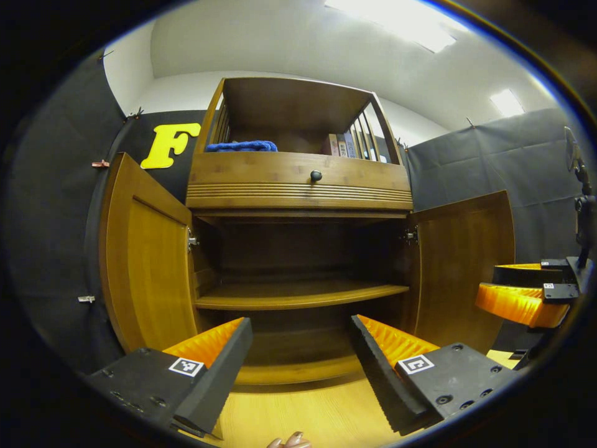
At what distance from the camera does the blue cloth appear? Don't guess: give 'not visible' if it isn't shown. Answer: 48.4 cm
Find the wooden shoe cabinet. Give the pixel, then the depth in centimeters. Don't guess: give 'not visible' if it isn't shown. Answer: [299, 186], 43.7 cm
